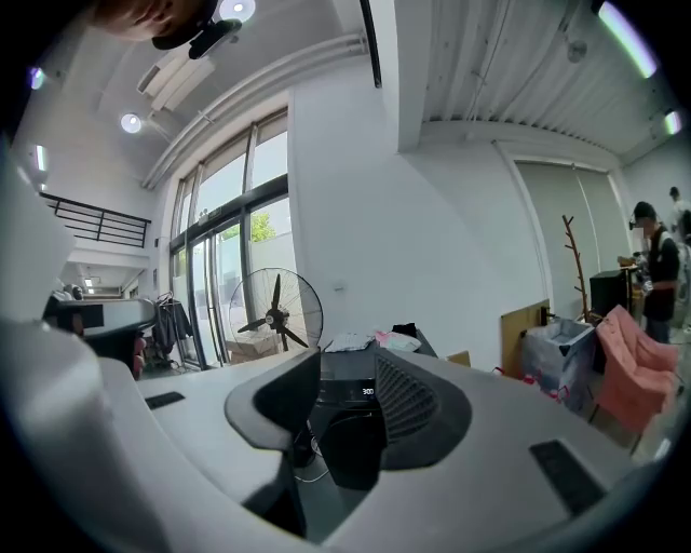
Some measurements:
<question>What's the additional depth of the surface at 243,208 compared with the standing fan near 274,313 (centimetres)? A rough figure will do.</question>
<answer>Along the optical axis, the surface at 243,208 lies beyond the standing fan near 274,313 by 111 cm.</answer>
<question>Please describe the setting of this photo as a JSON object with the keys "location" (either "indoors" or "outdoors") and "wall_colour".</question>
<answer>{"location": "indoors", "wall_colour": "white"}</answer>
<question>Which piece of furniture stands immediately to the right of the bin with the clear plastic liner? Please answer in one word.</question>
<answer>Chair</answer>
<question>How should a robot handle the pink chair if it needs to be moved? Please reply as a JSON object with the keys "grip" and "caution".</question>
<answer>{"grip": "Hold it firmly by a sturdy part of its frame rather than by loose fabric.", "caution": "Move it slowly and keep clear of the people and items nearby."}</answer>
